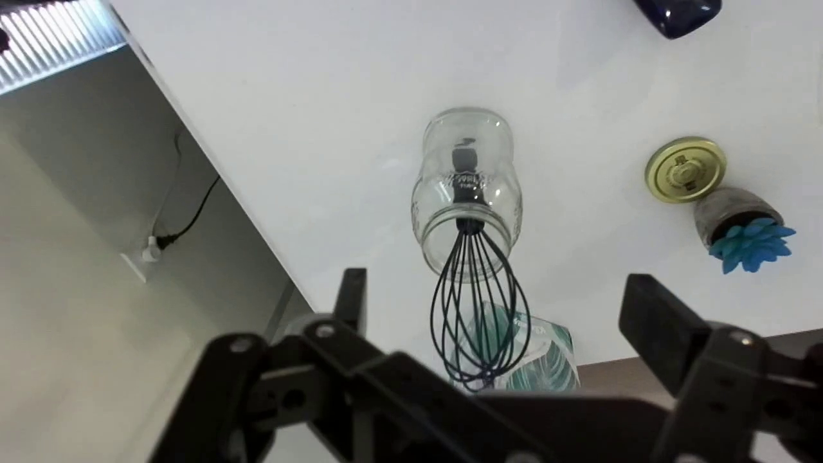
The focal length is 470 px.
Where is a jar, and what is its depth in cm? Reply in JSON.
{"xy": [467, 187], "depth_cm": 33.8}
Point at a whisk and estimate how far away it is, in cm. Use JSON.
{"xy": [461, 277], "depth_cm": 33.2}
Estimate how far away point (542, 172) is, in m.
0.466
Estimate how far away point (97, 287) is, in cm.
78.8
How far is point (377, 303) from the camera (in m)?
0.603
